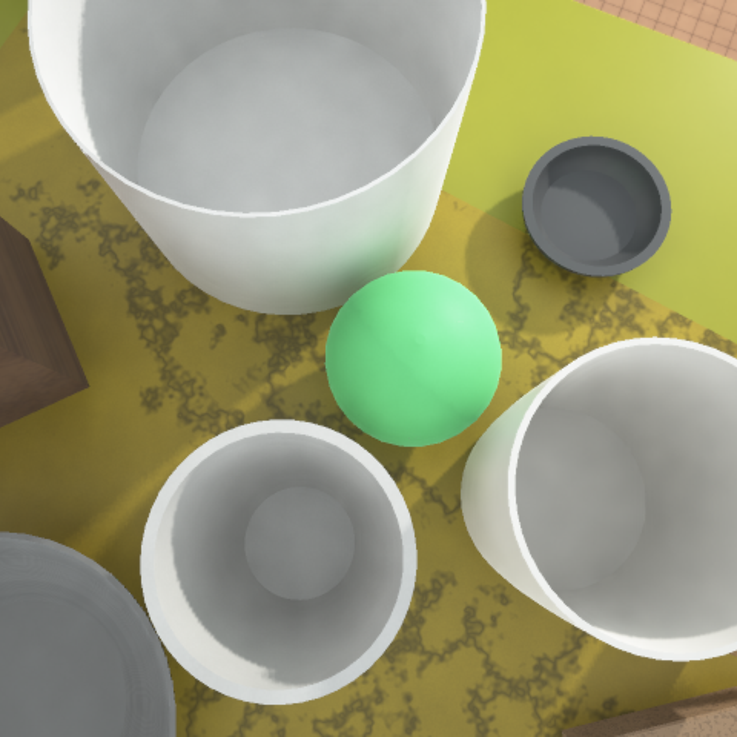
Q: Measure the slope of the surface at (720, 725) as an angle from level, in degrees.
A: 0°
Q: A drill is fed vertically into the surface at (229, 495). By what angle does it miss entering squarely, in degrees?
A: 79°
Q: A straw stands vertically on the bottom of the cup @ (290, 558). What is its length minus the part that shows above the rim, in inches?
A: 3.2 inches
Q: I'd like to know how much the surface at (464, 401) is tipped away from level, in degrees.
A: 51°
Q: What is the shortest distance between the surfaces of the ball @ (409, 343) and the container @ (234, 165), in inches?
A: 0.2 inches
